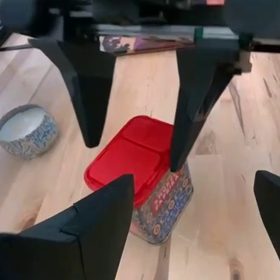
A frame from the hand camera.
- which way to nudge the arm for the low round patterned tin at column 26, row 131, left or right
- Left.
- How far to the left or right of where the gripper is pointing is the red lid at column 128, row 166? Measure in centimetres. A rough figure will do.
- 4 centimeters left.
- what is distance of the red lid at column 128, row 166 to the camera
Measure in centimetres. A rough figure will do.
- 16 centimeters.
- how far forward must the claw go to be level with the low round patterned tin at column 26, row 131
Measure in centimetres. A rough figure will do.
- 15 centimeters.
